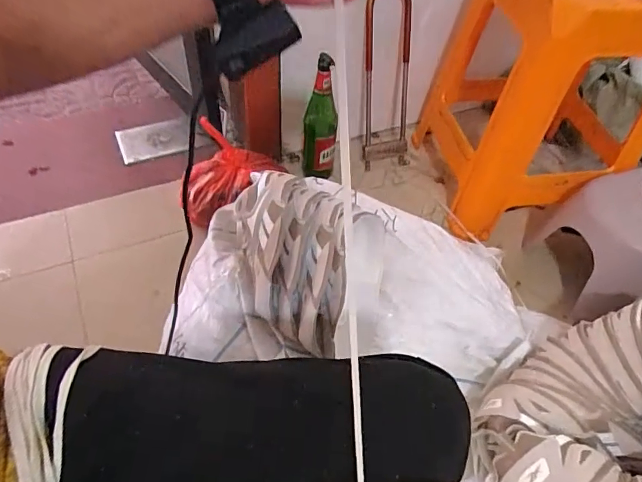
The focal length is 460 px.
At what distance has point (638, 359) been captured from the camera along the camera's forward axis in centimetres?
62.4

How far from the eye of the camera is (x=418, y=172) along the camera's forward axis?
3.542ft

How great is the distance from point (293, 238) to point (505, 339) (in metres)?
0.39

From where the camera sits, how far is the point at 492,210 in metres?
0.99

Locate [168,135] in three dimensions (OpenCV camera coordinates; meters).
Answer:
(-0.342, -0.238, 1.048)

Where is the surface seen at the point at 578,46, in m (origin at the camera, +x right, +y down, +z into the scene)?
(0.407, -0.306, 0.718)

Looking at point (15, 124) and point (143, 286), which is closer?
point (143, 286)

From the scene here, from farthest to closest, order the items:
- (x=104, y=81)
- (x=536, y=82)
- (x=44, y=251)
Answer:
(x=104, y=81) > (x=44, y=251) > (x=536, y=82)

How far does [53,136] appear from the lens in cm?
114.0

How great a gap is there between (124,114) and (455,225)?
90.7cm

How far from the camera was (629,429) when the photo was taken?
0.59 meters

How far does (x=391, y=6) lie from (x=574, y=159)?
602 mm

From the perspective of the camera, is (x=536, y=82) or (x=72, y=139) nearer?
(x=536, y=82)

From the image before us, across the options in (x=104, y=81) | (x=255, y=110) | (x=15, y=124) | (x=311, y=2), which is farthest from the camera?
(x=104, y=81)

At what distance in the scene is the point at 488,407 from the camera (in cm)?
62.4

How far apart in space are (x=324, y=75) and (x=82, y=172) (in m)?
0.65

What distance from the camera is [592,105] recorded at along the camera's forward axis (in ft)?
3.47

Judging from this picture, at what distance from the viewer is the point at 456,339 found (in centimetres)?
73.1

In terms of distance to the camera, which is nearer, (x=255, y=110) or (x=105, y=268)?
(x=105, y=268)

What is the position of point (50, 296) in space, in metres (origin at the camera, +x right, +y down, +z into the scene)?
(-0.459, 0.094, 0.797)

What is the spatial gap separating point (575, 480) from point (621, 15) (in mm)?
648

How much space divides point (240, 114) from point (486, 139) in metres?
0.52

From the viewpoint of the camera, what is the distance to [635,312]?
65.1 centimetres
